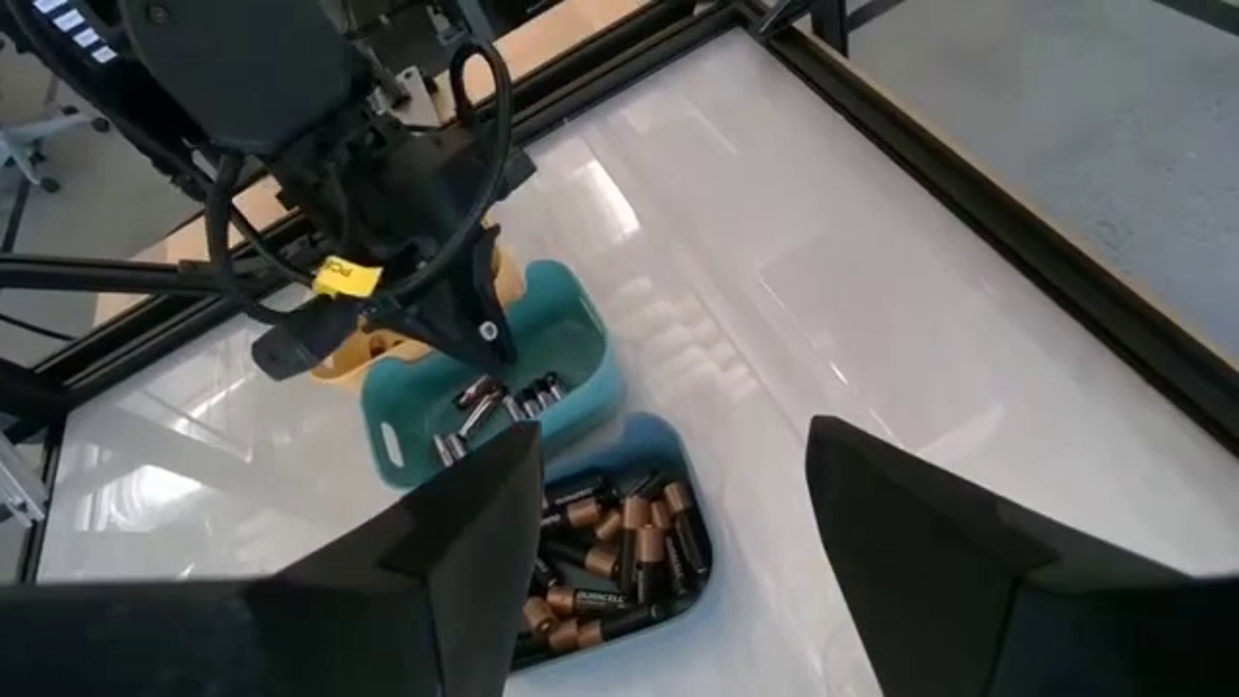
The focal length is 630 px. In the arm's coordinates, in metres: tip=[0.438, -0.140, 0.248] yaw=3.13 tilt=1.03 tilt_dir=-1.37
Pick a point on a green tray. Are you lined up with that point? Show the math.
Green tray: pixel (579, 339)
Going straight down, the gripper lands at: (808, 674)
Error right in the picture ≈ -0.112 m
Error up in the picture ≈ 0.205 m
Picture right, in the arm's axes = (cos(yaw), sin(yaw)) = (cos(3.13), sin(3.13)) = (-1.000, 0.012)
Picture up, in the arm's axes = (-sin(yaw), cos(yaw)) = (-0.012, -1.000)
Move = error right × picture right + error up × picture up = -0.112 × (-1.000, 0.012) + 0.205 × (-0.012, -1.000) = (0.110, -0.206) m
New position = tip + move = (0.438, -0.140) + (0.110, -0.206) = (0.548, -0.346) m
Distance to move = √(0.110² + (-0.206)²) = 0.234 m
Lined up (within 0.02 m)? 0.234 ≥ 0.02, so no
